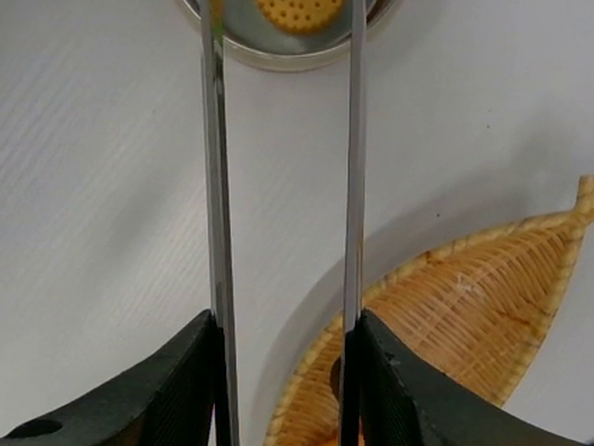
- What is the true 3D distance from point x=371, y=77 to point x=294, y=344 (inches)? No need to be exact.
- 6 inches
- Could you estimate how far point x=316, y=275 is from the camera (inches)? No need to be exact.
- 12 inches
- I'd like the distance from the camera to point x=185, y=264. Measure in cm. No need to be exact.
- 31 centimeters
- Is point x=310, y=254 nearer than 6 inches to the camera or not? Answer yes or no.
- No
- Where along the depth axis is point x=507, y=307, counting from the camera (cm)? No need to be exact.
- 30 centimeters
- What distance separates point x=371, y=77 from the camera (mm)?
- 295 millimeters
